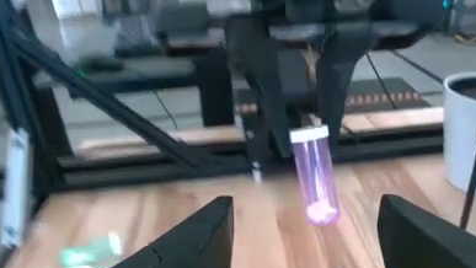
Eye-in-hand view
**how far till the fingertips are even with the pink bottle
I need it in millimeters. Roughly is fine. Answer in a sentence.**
Along the tool axis, the pink bottle sits beyond the tool tip by 139 mm.

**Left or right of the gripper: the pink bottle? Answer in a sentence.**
The side of the gripper that the pink bottle is on is the right.

